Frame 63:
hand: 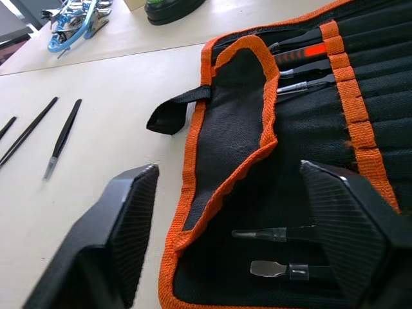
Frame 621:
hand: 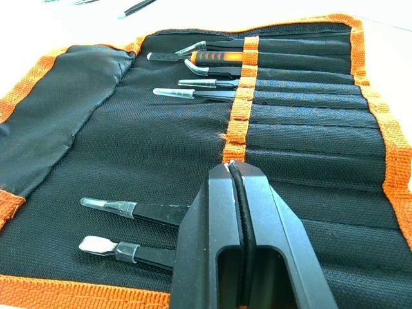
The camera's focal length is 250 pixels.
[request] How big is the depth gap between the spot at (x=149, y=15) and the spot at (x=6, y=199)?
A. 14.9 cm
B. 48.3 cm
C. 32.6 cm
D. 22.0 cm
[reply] A
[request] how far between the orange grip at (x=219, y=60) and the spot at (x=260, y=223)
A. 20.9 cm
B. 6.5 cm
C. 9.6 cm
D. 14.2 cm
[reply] D
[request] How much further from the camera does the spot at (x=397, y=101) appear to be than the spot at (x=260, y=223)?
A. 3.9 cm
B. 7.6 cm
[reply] B
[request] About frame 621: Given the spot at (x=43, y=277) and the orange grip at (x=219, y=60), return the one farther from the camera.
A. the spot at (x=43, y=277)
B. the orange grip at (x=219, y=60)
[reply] B
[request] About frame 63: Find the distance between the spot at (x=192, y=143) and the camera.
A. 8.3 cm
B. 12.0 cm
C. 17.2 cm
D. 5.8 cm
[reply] C
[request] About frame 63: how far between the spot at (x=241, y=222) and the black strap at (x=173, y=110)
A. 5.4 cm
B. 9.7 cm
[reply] B
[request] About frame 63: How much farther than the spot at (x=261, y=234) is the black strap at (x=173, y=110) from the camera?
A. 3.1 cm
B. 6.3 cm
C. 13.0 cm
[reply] B
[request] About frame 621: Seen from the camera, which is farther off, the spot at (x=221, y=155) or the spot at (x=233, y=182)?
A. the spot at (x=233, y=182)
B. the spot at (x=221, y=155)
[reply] B
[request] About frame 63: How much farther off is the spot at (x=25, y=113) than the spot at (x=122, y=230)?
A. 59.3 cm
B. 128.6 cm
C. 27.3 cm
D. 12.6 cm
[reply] C
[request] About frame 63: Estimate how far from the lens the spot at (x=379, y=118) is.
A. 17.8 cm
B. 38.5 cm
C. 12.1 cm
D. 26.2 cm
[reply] C
